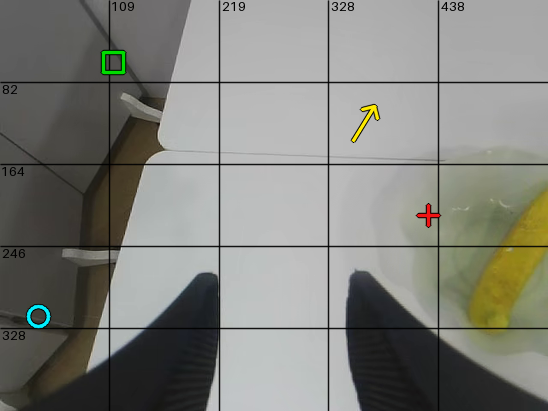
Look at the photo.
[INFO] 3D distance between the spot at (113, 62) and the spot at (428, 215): 119.5 centimetres.
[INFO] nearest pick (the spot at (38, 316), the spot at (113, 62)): The spot at (38, 316).
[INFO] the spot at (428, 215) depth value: 47.8 centimetres.
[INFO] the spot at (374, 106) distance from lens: 56.0 centimetres.
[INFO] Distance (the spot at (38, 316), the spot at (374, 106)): 104.9 centimetres.
